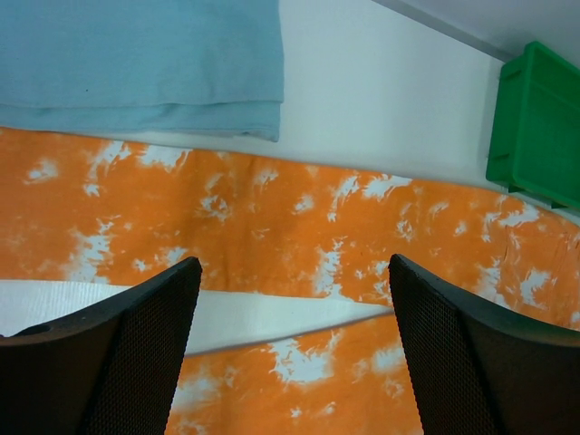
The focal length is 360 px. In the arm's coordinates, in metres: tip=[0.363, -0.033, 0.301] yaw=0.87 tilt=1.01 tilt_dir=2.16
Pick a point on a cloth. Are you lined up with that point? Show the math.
Cloth: pixel (93, 65)
Spot straight below the gripper: (196, 251)
Offset right in the picture ≈ -0.108 m
Offset up in the picture ≈ 0.187 m
Picture right, in the arm's axes = (cos(yaw), sin(yaw)) = (cos(0.87), sin(0.87)) = (0.645, 0.764)
Picture up, in the arm's axes = (-sin(yaw), cos(yaw)) = (-0.764, 0.645)
Move = offset right × picture right + offset up × picture up = -0.108 × (0.645, 0.764) + 0.187 × (-0.764, 0.645) = (-0.213, 0.038) m
New position = tip + move = (0.363, -0.033) + (-0.213, 0.038) = (0.150, 0.005) m
Length of the move = √((-0.213)² + 0.038²) = 0.216 m
Lined up (within 0.02 m)? 0.216 ≥ 0.02, so no
